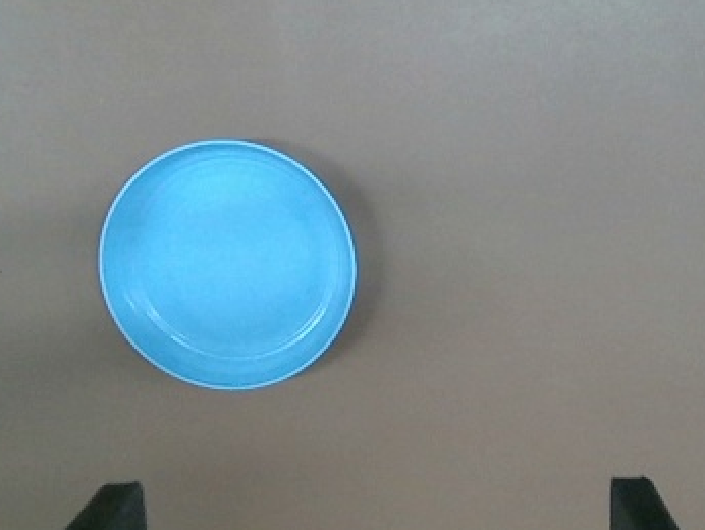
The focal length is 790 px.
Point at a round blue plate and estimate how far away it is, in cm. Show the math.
Location: (229, 263)
Edge pixels: (100, 265), (355, 265)
Span in the image = 355 - 100 = 255 px
Physical span: about 19.5 cm
Depth = focal length * physical span / span in the image = 790 * 19.5 / 255 = 60.4 cm
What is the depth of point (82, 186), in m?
0.616
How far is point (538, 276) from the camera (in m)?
0.632
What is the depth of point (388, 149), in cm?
61.4
